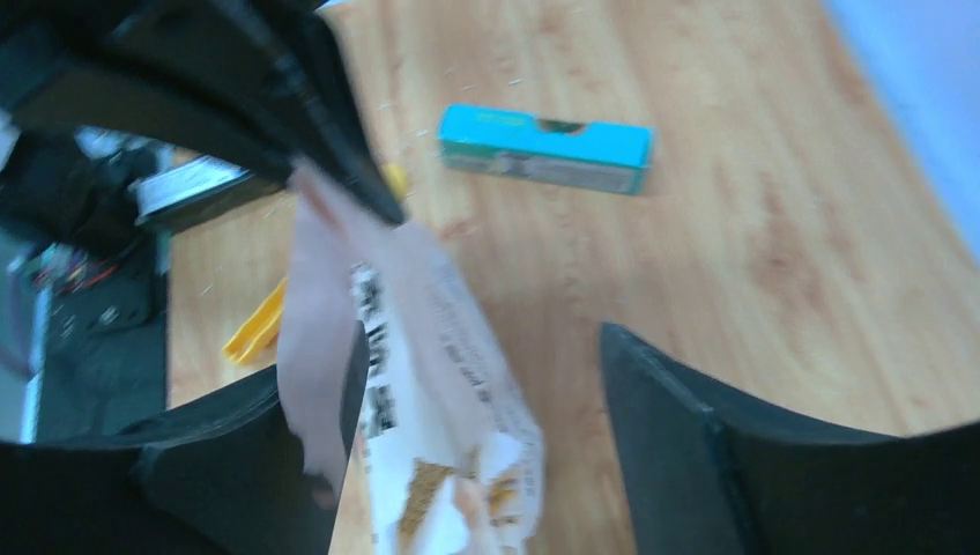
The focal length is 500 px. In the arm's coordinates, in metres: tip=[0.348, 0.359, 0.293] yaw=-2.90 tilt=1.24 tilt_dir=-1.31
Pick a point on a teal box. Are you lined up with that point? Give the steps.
Teal box: pixel (495, 141)
Where the gripper would land if lowered vertically: (499, 417)
Gap right in the image ≈ 0.001 m
Gap up in the image ≈ 0.230 m
Image right, in the arm's axes = (cos(yaw), sin(yaw)) = (cos(-2.90), sin(-2.90)) = (-0.971, -0.239)
Image up, in the arm's axes = (-sin(yaw), cos(yaw)) = (0.239, -0.971)
Move = gap right × image right + gap up × image up = 0.001 × (-0.971, -0.239) + 0.230 × (0.239, -0.971) = (0.054, -0.224) m
New position = tip + move = (0.348, 0.359) + (0.054, -0.224) = (0.402, 0.135) m
Distance to move = √(0.054² + (-0.224)²) = 0.230 m
Lined up (within 0.02 m)? 0.230 ≥ 0.02, so no
